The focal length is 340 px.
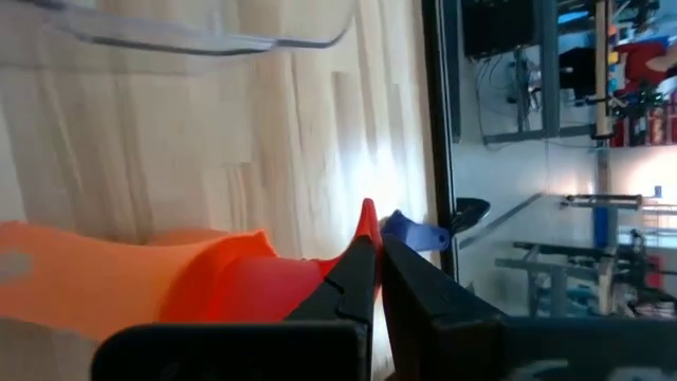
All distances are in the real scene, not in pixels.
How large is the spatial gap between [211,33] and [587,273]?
342.5 cm

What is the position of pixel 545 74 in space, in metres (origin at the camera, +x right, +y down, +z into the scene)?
(1.526, -0.890, 2.609)

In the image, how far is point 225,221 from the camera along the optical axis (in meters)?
0.239

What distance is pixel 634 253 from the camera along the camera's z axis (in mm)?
2992

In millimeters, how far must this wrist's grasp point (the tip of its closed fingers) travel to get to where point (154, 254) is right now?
109

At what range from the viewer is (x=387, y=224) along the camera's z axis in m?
0.383

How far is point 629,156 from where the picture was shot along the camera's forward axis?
3.616 metres

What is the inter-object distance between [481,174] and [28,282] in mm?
3088

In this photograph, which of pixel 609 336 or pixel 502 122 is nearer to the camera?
pixel 609 336

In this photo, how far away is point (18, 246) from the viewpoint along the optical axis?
0.152m

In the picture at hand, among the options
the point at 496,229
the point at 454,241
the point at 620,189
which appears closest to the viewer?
the point at 454,241

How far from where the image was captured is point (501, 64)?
3078 millimetres

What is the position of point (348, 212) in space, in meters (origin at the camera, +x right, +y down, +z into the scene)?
(0.003, 0.021, 0.336)

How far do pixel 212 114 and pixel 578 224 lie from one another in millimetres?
4777

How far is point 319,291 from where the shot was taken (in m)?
0.069

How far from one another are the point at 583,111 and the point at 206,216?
3060mm

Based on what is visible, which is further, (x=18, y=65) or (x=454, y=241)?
(x=454, y=241)

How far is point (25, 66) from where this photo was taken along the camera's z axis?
161mm

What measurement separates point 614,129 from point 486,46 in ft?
3.636

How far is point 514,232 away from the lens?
3.616 m

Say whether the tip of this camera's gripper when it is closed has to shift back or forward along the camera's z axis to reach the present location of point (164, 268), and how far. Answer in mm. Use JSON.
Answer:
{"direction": "forward", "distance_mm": 45}

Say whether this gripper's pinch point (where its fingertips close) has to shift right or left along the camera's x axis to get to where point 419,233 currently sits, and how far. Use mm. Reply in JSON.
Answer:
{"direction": "right", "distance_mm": 79}

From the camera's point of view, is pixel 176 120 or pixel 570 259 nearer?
pixel 176 120

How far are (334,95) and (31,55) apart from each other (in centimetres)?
21.3

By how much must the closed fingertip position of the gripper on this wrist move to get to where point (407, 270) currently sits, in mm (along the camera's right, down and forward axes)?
(4, 0, -30)

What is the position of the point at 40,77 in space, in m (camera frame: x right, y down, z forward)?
(-0.148, -0.055, 0.165)

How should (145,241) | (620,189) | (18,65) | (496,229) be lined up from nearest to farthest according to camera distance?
(18,65) < (145,241) < (496,229) < (620,189)
